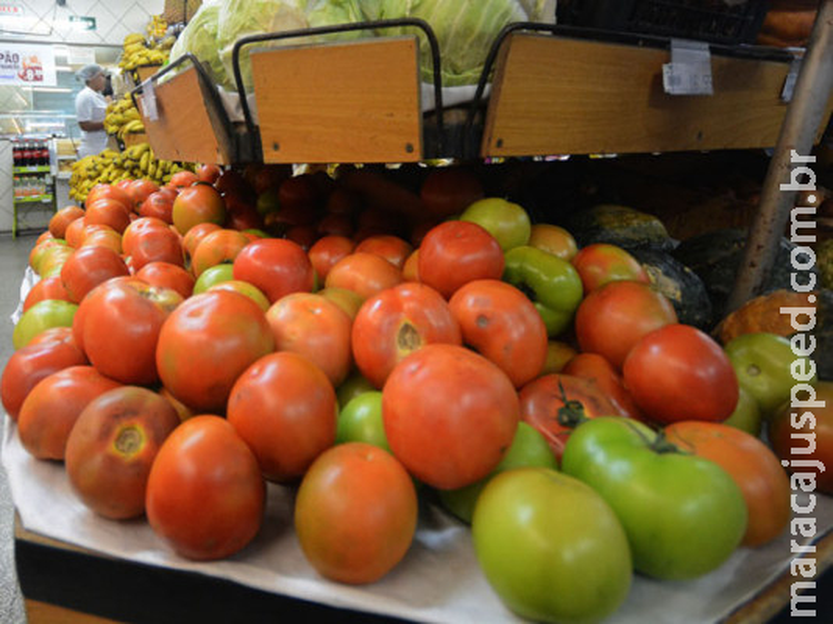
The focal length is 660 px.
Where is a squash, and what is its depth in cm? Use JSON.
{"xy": [727, 261], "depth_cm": 62.8}
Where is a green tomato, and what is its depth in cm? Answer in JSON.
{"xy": [659, 496], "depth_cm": 30.4}
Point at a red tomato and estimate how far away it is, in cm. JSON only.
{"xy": [450, 415], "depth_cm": 31.8}
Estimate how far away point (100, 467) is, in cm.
33.4
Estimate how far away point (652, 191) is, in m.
0.852
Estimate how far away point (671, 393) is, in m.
0.380
